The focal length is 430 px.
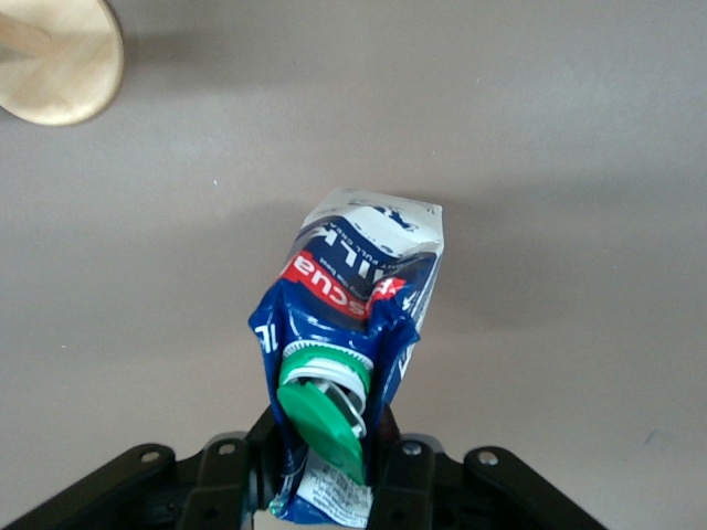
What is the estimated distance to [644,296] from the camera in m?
0.414

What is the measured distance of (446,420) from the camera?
446 millimetres

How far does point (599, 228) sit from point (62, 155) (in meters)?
0.495

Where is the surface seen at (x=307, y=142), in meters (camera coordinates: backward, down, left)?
(-0.379, -0.112, 0.044)

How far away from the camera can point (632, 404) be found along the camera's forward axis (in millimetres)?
444

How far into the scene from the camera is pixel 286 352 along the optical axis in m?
0.123

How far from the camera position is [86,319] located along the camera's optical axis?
41.8 centimetres

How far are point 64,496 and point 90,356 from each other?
39.3 centimetres

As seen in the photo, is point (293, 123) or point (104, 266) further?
point (104, 266)

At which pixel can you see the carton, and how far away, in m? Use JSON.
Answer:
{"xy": [354, 309], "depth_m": 0.134}

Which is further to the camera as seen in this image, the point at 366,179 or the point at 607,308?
the point at 607,308

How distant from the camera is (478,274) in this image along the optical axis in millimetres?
408

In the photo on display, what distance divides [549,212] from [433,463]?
0.339 m

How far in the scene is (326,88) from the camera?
36.8cm

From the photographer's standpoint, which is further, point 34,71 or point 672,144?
point 672,144

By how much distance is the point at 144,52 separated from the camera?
0.361 m

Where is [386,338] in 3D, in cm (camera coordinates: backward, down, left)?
(-12.3, 2.0, -0.8)

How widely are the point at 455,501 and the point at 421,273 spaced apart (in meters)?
0.066
